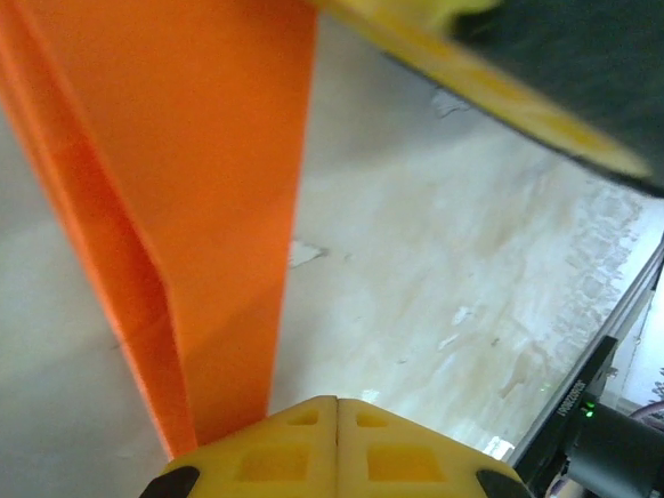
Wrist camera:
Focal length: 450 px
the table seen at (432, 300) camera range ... 13.1 cm
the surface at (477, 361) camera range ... 17.4 cm
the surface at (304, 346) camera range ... 9.5 cm
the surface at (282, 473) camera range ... 7.3 cm
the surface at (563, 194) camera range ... 18.9 cm
